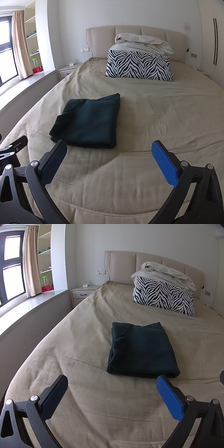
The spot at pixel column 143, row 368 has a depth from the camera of 29.1 cm.
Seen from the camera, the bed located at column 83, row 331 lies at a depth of 48.5 cm.
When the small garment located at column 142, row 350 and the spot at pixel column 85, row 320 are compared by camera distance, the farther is the spot at pixel column 85, row 320.
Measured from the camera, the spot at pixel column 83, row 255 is 171.6 cm away.
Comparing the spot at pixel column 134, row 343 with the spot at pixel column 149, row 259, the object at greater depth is the spot at pixel column 149, row 259.
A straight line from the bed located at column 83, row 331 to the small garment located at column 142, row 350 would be 27.9 cm long.
